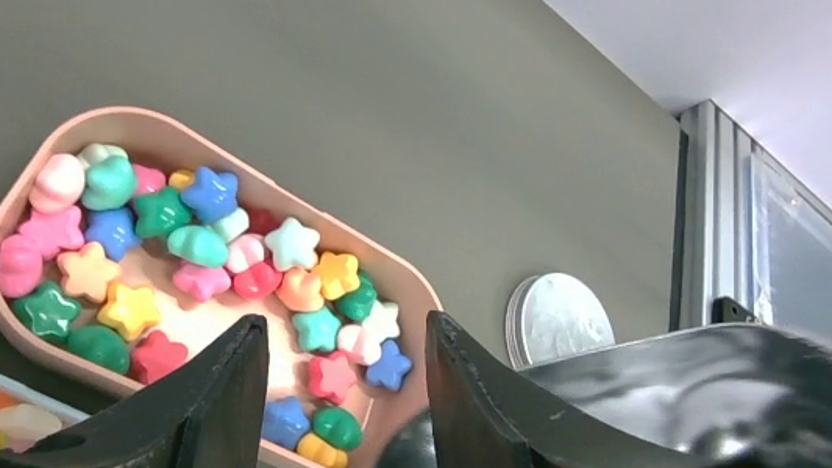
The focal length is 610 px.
* **the pink tray at x=156, y=139 observed depth:** 249 mm.
* **the pink tray at x=156, y=139 left or right of hand:** Left.
